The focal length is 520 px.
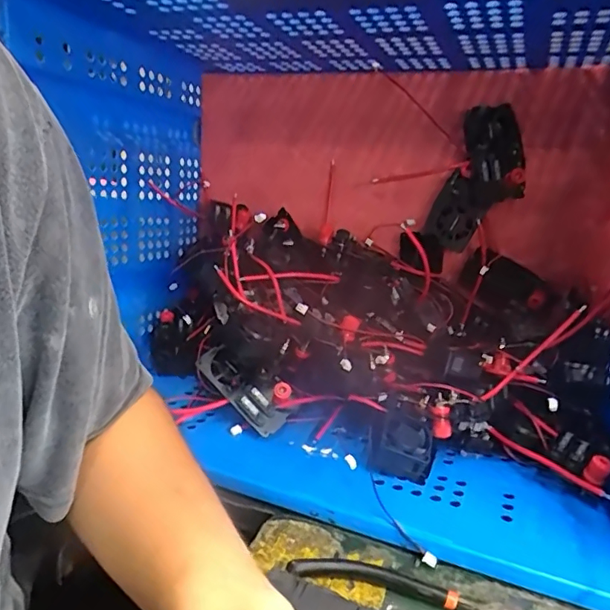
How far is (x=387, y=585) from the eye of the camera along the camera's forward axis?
334mm

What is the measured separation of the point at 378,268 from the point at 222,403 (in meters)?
0.217

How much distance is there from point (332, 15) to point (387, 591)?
1.414ft

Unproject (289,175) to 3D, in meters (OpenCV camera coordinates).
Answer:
(-0.019, -0.164, 0.657)

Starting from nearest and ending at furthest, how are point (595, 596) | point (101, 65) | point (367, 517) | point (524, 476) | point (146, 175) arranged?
point (595, 596)
point (367, 517)
point (524, 476)
point (101, 65)
point (146, 175)

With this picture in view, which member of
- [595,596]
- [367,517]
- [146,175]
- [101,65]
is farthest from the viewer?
[146,175]

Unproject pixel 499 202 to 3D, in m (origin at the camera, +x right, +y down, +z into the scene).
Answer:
(0.204, -0.107, 0.546)

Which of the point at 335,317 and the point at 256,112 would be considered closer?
the point at 335,317

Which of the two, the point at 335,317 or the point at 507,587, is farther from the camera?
the point at 335,317

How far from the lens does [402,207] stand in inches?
23.91

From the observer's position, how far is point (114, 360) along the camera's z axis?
0.314 m

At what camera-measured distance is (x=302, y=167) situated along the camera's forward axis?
648 mm

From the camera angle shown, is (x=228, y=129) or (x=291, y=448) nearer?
(x=291, y=448)

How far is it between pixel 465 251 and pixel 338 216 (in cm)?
15.9

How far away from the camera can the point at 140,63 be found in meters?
0.576

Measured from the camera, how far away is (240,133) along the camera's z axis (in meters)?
0.677

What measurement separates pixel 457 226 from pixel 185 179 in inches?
13.91

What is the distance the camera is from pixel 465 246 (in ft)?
1.896

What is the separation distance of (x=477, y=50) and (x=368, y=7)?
0.144m

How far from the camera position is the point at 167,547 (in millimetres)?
271

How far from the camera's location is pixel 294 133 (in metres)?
0.639

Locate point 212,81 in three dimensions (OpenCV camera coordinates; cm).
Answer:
(-12.1, -29.1, 67.7)

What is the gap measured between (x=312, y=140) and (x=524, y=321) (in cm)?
32.3
